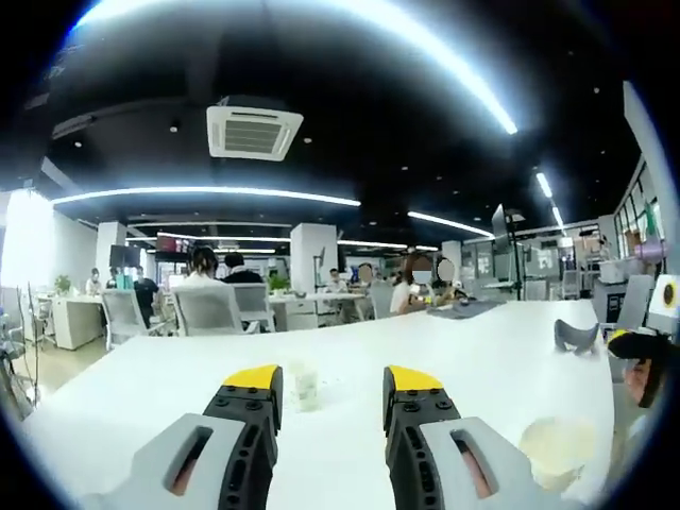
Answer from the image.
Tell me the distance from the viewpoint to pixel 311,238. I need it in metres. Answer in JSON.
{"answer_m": 5.25}

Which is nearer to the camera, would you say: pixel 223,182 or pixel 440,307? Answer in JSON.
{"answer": "pixel 440,307"}

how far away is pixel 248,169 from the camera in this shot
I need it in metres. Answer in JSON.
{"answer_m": 2.93}

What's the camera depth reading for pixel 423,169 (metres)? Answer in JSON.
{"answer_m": 3.04}

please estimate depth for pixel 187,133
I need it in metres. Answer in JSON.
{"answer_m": 1.90}

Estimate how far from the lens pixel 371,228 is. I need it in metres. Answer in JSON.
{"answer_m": 5.34}

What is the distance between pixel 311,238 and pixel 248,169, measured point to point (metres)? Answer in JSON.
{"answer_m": 2.55}

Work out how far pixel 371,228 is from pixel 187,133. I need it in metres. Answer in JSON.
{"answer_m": 4.38}

